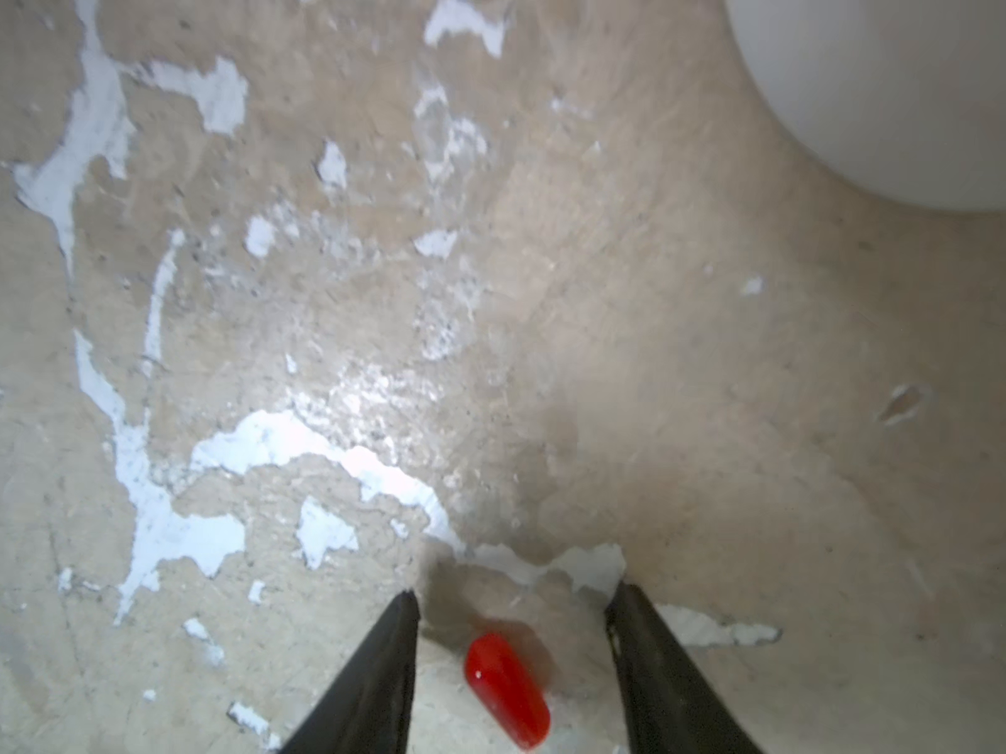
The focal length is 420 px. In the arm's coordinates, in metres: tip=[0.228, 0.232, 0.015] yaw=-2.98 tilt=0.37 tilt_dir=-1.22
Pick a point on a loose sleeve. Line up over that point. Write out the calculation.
Loose sleeve: pixel (508, 688)
Spot straight below the gripper: (518, 603)
Offset right in the picture ≈ -0.001 m
Offset up in the picture ≈ -0.015 m
Picture right, in the arm's axes = (cos(yaw), sin(yaw)) = (cos(-2.98), sin(-2.98)) = (-0.987, -0.161)
Picture up, in the arm's axes = (-sin(yaw), cos(yaw)) = (0.161, -0.987)
Move = offset right × picture right + offset up × picture up = -0.001 × (-0.987, -0.161) + (-0.015) × (0.161, -0.987) = (-0.001, 0.015) m
Target = tip + move = (0.228, 0.232) + (-0.001, 0.015) = (0.227, 0.247) m
Distance to move = √((-0.001)² + 0.015²) = 0.015 m
Lined up already (within 0.02 m)? 0.015 < 0.02, so yes
